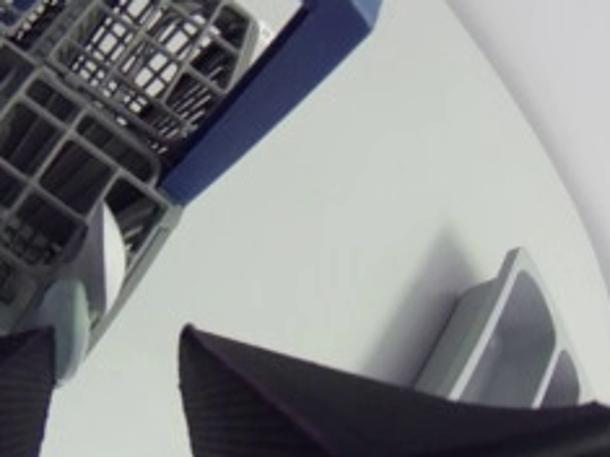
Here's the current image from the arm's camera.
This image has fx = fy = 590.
How far is the blue handle at (279, 92) from me, looking through this camera? Use centimetres. Round it. Answer in JSON.
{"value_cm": 12}
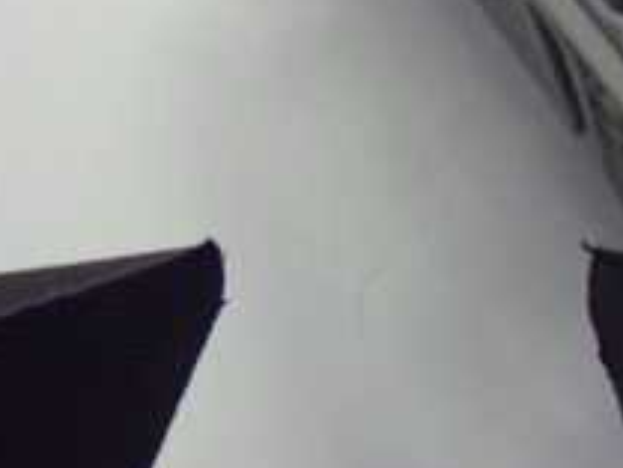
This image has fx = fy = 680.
How far is pixel (403, 248) from me, looking through this camera? Use centimetres. Round it. Answer in JSON.
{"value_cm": 20}
